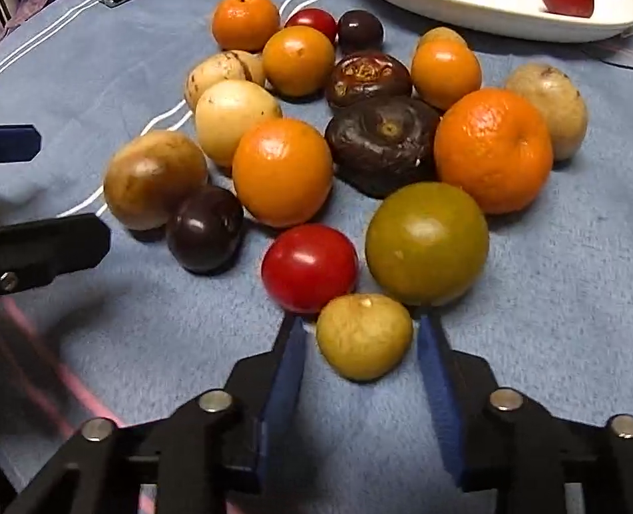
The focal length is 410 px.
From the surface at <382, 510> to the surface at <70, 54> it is 40.0 centimeters.
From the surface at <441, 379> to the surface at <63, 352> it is 13.5 centimeters.
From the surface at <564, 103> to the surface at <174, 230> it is 15.5 centimeters.
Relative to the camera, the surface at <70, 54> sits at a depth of 29.2 centimeters.
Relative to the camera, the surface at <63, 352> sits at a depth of 13.4 centimeters.
